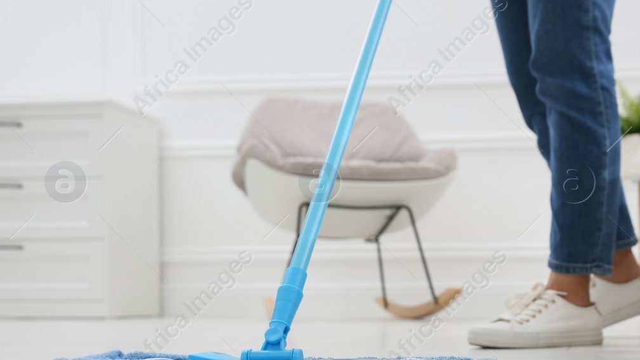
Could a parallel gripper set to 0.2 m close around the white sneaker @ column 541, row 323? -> Yes
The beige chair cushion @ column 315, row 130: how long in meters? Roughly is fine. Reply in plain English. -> It comes to about 0.7 m.
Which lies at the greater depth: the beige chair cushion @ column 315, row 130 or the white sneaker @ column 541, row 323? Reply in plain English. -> the beige chair cushion
